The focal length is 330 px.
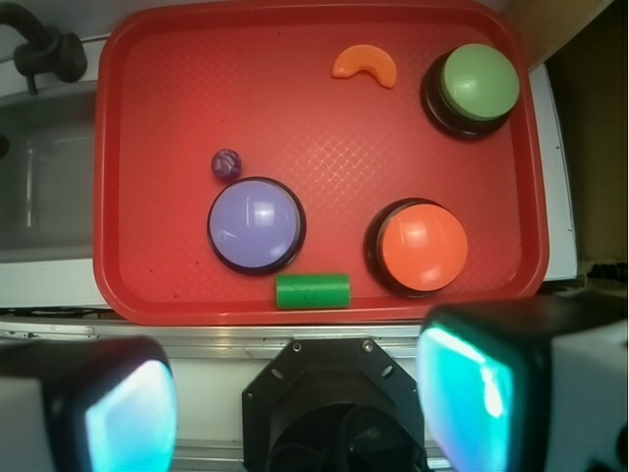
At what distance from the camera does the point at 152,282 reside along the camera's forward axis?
0.291 metres

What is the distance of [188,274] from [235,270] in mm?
44

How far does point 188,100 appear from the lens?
307mm

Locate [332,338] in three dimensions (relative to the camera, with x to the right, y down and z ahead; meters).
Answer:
(0.029, 0.085, 0.281)

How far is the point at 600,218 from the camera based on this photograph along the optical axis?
0.288 metres

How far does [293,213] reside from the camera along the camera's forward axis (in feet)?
0.891

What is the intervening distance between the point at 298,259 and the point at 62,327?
0.741 feet

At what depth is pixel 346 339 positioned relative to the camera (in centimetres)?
28.1

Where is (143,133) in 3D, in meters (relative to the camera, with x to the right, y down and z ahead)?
(-0.148, -0.103, 0.303)

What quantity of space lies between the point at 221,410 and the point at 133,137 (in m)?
0.266

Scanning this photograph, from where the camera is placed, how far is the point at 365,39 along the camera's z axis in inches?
12.37

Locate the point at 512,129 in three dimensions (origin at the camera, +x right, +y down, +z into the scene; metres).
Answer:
(0.211, -0.110, 0.307)

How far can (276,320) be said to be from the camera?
280 mm

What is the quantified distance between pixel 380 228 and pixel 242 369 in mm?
173

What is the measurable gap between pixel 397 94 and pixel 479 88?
73mm

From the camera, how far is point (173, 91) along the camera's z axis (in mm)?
307

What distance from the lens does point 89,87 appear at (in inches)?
12.12

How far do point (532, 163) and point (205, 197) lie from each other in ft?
1.012
